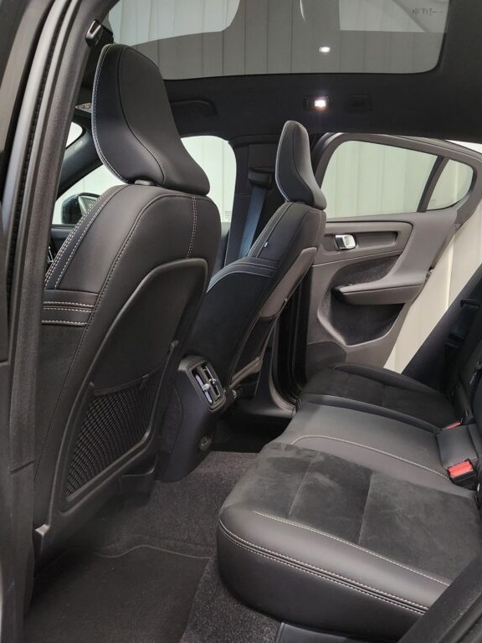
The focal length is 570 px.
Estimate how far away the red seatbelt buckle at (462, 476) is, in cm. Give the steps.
Opposite edges: (447, 474), (477, 474)
Actual size ≈ 6.6 cm
Size in pixels = 477 − 447 = 30 px
Distance = focal length × actual size ÷ size in pixels = 570 × 6.6 ÷ 30 = 125.4 cm
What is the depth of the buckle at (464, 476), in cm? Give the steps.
Opposite edges: (447, 474), (477, 474)
Actual size ≈ 6.6 cm
Size in pixels = 477 − 447 = 30 px
Distance = focal length × actual size ÷ size in pixels = 570 × 6.6 ÷ 30 = 125.4 cm
